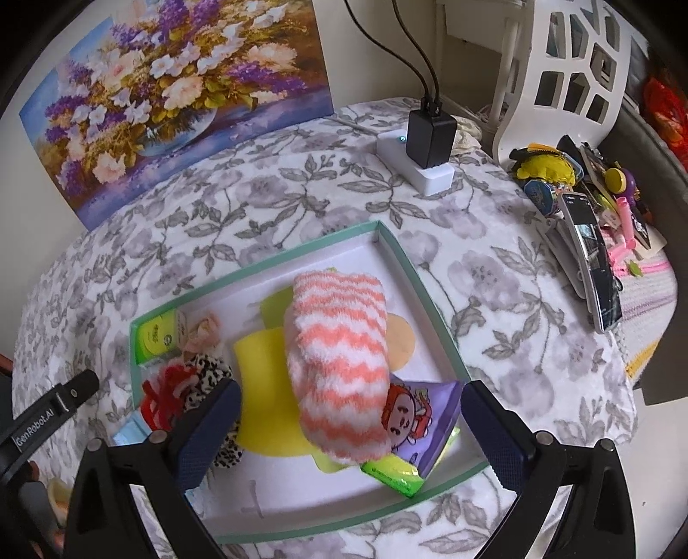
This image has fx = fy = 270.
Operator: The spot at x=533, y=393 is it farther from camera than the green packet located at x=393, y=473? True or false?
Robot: true
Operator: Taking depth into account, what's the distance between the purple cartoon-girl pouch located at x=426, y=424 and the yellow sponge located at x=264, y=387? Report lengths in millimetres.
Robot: around 116 millimetres
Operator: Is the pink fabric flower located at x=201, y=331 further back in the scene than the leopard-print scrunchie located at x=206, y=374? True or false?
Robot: true
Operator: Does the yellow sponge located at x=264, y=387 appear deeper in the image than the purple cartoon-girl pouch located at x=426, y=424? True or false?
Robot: true
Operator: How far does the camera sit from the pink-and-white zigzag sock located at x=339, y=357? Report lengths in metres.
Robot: around 0.13 metres
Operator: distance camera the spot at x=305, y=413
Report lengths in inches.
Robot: around 5 inches
